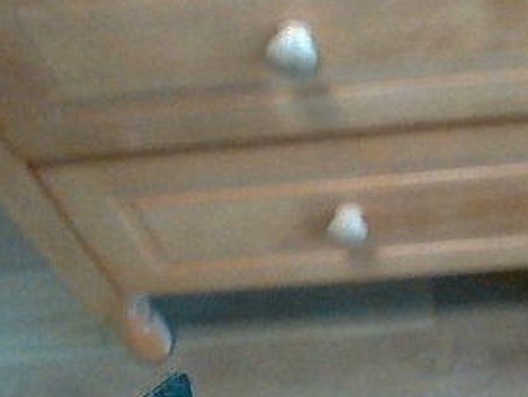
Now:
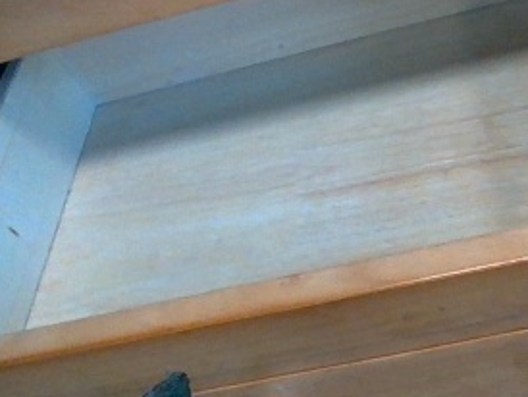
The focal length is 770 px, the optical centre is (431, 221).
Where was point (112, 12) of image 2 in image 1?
out of view
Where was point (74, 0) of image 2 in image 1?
out of view
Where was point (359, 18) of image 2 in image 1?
out of view
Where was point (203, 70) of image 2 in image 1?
out of view
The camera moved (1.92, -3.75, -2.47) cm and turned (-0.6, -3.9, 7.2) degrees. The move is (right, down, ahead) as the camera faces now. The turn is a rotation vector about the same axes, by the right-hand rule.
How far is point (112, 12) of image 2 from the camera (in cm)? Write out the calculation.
Match in image 1: out of view, so can't triangulate
Depth by eye ≈ 36.9 cm
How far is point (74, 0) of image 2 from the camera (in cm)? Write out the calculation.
Match in image 1: out of view, so can't triangulate
Depth by eye ≈ 36.3 cm
